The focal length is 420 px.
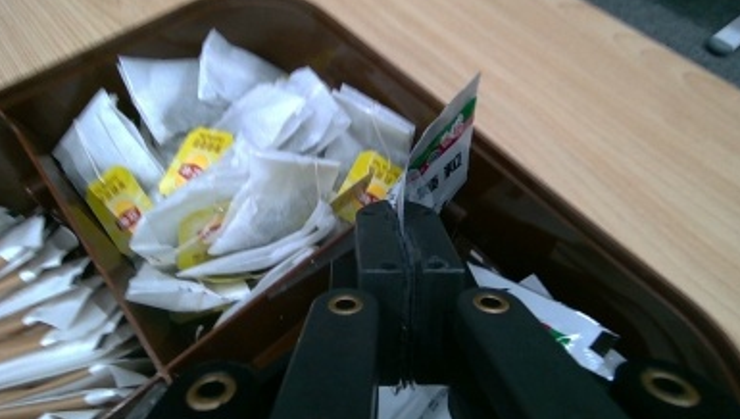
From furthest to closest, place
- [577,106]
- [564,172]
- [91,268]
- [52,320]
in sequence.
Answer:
[577,106] → [564,172] → [91,268] → [52,320]

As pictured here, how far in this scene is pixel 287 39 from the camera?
0.20 meters

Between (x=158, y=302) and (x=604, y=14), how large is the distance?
1.045ft

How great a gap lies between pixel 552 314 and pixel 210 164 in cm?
13.4

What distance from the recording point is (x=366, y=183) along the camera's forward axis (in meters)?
0.16

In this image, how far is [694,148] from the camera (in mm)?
232

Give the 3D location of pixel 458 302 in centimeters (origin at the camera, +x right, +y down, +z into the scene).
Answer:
(1.5, 1.6, 7.2)

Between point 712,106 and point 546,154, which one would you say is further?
point 712,106

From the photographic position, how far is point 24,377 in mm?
117

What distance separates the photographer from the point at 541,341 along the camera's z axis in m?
0.06

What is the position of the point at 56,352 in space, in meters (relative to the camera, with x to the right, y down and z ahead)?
(-0.095, 0.044, 0.124)

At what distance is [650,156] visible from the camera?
0.23 metres

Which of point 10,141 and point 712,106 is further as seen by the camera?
point 712,106

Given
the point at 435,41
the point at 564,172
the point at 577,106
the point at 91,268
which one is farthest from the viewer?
the point at 435,41

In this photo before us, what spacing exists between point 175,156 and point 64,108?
0.05 metres

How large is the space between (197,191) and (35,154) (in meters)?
0.07

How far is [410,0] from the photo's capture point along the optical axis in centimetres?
28.5

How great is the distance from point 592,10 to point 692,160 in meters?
0.13

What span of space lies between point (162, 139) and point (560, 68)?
229 millimetres

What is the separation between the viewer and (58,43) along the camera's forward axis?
0.833ft

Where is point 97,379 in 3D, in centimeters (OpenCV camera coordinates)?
(-7.7, 4.8, 11.5)

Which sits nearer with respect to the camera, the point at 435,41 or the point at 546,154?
the point at 546,154

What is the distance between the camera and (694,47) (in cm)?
123.8
